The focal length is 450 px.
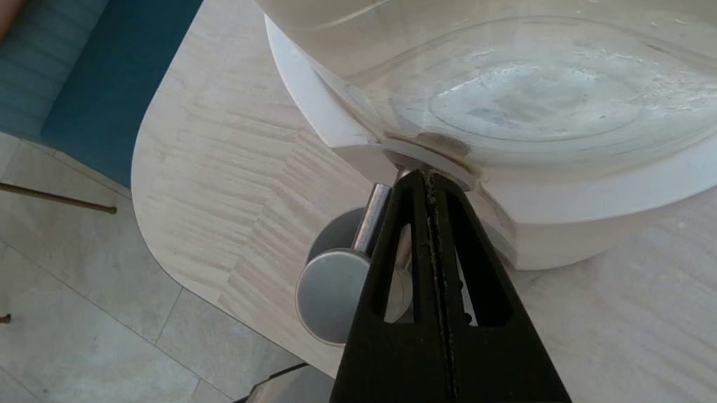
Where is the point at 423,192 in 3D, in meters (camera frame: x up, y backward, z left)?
(0.002, -0.114, -0.017)

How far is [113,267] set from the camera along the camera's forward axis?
146.5 cm

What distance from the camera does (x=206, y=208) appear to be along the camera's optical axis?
0.46 metres

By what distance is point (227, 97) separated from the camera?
18.73 inches

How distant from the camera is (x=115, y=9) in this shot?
100.4 cm

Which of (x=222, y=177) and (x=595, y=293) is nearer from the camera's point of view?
(x=595, y=293)

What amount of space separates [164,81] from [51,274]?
138.4 centimetres

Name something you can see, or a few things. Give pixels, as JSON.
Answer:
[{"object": "tap", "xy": [333, 293]}]

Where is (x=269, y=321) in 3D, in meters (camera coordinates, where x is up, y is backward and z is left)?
(-0.108, -0.409, 0.080)

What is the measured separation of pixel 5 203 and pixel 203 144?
167.3cm

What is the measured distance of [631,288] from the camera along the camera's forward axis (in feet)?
1.04

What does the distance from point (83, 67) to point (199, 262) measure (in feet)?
2.58

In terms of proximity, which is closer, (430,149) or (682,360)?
(430,149)

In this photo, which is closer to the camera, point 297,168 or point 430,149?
point 430,149

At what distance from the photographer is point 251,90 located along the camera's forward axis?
0.47 metres

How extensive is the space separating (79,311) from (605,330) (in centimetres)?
160.7

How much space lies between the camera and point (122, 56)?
3.159 ft

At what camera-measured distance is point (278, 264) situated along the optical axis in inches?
16.42
